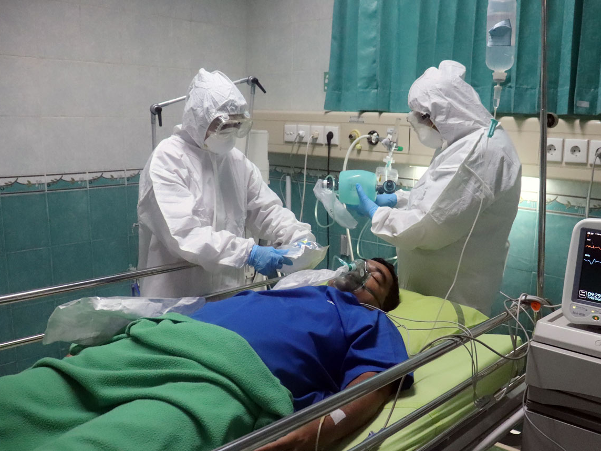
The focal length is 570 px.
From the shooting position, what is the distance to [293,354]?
1.64 meters

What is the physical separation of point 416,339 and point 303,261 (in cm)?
55

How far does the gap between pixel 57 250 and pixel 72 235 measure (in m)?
0.12

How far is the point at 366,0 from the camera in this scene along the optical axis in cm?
315

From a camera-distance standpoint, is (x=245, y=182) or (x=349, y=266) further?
(x=245, y=182)

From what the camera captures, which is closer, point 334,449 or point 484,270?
point 334,449

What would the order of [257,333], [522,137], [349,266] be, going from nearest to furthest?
[257,333], [349,266], [522,137]

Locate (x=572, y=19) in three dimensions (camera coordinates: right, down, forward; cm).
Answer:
(114, -86, 240)

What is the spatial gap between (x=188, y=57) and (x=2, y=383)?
2.72 meters

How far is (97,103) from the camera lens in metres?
3.25

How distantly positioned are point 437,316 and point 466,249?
366mm

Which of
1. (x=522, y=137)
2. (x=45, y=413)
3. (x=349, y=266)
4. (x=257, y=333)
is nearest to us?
(x=45, y=413)

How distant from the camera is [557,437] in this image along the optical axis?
151 centimetres

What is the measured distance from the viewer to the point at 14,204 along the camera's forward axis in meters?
2.99

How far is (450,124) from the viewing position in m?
2.32

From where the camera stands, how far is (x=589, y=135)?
2.40m

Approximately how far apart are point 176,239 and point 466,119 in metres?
1.25

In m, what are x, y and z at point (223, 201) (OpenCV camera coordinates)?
(-0.35, -0.11, 2.53)

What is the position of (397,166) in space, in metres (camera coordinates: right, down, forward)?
(0.55, -0.33, 3.23)

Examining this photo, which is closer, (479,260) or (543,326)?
(543,326)

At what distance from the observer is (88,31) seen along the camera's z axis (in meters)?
3.16

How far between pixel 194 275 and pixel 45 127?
4.36 feet

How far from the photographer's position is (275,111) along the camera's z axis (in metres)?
3.75
